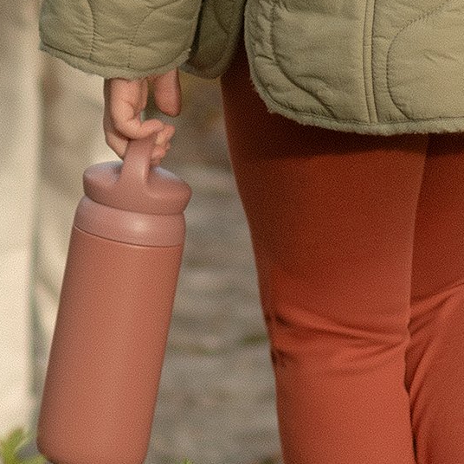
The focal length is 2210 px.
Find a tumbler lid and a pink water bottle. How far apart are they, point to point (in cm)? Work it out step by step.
Tumbler lid: at (136, 183), depth ≈ 145.8 cm
Pink water bottle: at (114, 315), depth ≈ 145.9 cm
Offset across the image ≈ 8.8 cm
Depth offset = 145.9 - 145.8 = 0.1 cm
Total distance = √(offset across the image² + depth offset²) = √(8.8² + 0.1²) = 8.8 cm
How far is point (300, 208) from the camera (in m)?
1.377
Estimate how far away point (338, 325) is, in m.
1.410
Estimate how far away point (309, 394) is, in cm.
142.5
